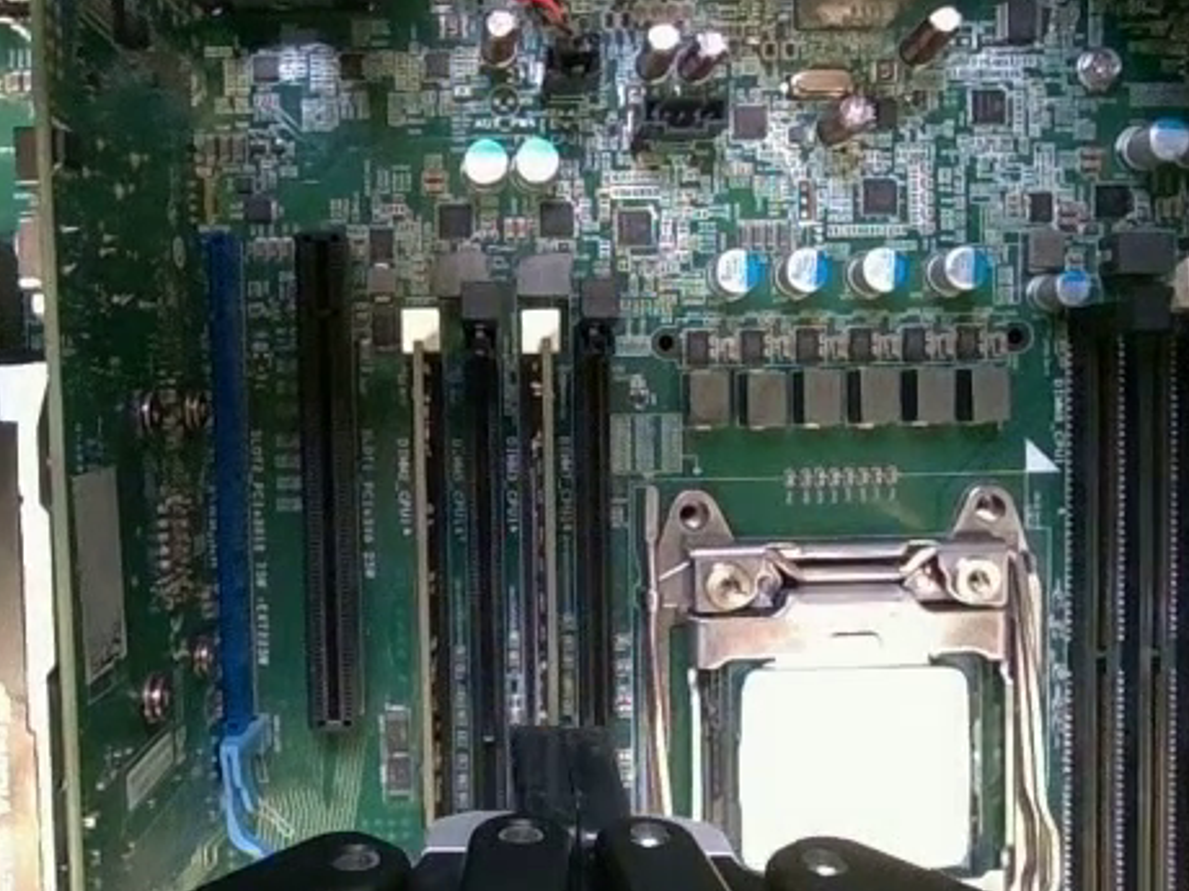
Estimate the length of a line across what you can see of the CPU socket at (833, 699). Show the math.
Physical size ≈ 7.4 cm
Opposite edges: (647, 703), (1042, 696)
Size in the image = sqrt((1042 - 647)^2 + (703 - 696)^2) = 395 px
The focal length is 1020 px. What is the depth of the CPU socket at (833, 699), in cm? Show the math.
Depth = focal length * physical size / size in the image = 1020 * 7.4 / 395 = 19.1 cm
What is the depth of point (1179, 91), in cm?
19.0
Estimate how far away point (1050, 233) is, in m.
0.189
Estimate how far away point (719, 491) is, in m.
0.191
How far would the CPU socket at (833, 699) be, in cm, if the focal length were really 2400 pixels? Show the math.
Depth = focal length * physical size / size in the image = 2400 * 7.4 / 395 = 45.0 cm
